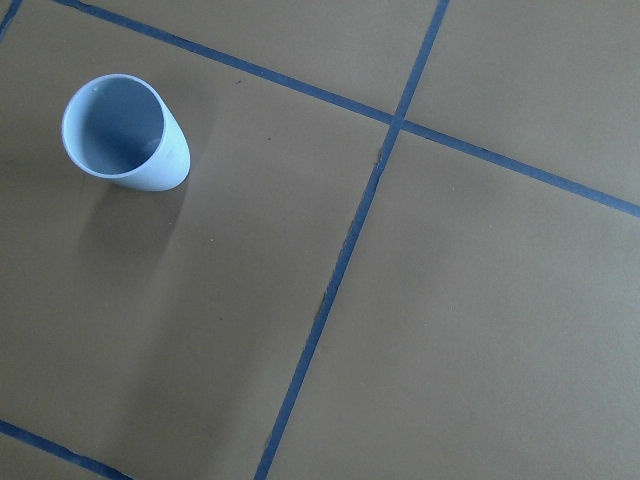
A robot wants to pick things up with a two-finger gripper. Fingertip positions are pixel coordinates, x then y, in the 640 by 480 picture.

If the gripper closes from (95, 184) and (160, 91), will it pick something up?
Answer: Yes

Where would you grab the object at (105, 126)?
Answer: [[92, 181], [166, 94]]

